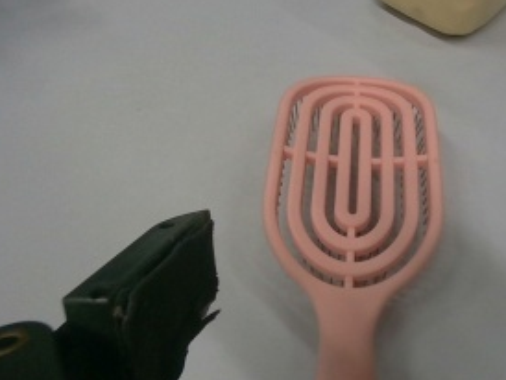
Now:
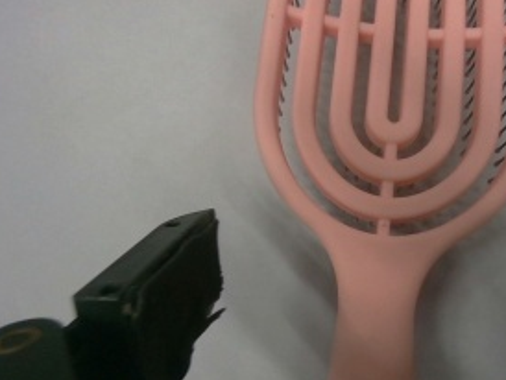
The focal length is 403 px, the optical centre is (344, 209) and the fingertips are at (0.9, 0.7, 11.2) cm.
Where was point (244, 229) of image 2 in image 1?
[249, 298]
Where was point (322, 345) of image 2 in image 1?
[308, 376]
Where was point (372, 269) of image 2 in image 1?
[341, 310]
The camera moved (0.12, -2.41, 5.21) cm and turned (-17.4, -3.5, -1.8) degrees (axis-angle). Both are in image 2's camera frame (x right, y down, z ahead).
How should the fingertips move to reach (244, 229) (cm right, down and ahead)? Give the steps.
In image 1: (249, 298)
Lens distortion: small
With the camera's turn undone = (249, 298) rotated by (17.4, 3.5, 1.8) degrees = (276, 171)
Parallax in y = 171 − 229 = -58 px
Pixels from centre = 171 − 209 = -38 px
Depth = (focal length × move down − pixels from centre × move ahead) ÷ parallax = (403 × (-2.41) − (-38) × 5.21) ÷ (-58) = (-971.23 − (-197.98)) ÷ (-58) = -773.25 ÷ (-58) = 13.3 cm
Right of the camera = (x − centre x) × depth ÷ focal length = (244 − 344) × 13.3 ÷ 403 = -3.3 cm
Down from the camera = (y − centre y) × depth ÷ focal length = (229 − 209) × 13.3 ÷ 403 = 0.7 cm
From the fingertips = (right, down, depth) − fingertips = (-3.3, 0.7, 13.3) − (0.9, 0.7, 11.2) = (-4.2, 0.0, 2.1) cm
Between the fingers? no
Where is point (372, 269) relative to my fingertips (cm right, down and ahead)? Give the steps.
In image 1: (341, 310)
Lens distortion: small
With the camera's turn undone = (341, 310) rotated by (17.4, 3.5, 1.8) degrees = (364, 186)
Parallax in y = 186 − 269 = -83 px
Pixels from centre = 186 − 209 = -23 px
Depth = (focal length × move down − pixels from centre × move ahead) ÷ parallax = (403 × (-2.41) − (-23) × 5.21) ÷ (-83) = (-971.23 − (-119.83)) ÷ (-83) = -851.4 ÷ (-83) = 10.3 cm
Right of the camera = (x − centre x) × depth ÷ focal length = (372 − 344) × 10.3 ÷ 403 = 0.7 cm
Down from the camera = (y − centre y) × depth ÷ focal length = (269 − 209) × 10.3 ÷ 403 = 1.5 cm
From the fingertips = (right, down, depth) − fingertips = (0.7, 1.5, 10.3) − (0.9, 0.7, 11.2) = (-0.2, 0.8, -0.9) cm
Between the fingers? yes
